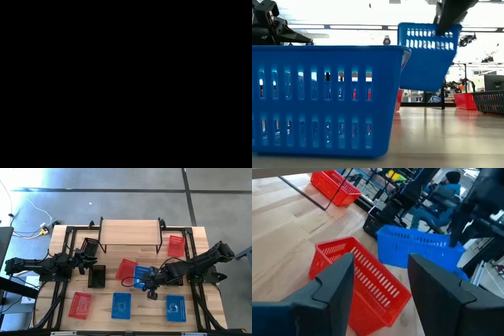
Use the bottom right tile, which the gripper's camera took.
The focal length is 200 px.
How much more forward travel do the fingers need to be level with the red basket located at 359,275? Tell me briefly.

0.231 m or so.

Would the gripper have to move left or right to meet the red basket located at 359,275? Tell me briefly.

Easy: left.

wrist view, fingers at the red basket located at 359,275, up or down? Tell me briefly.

The gripper should go down.

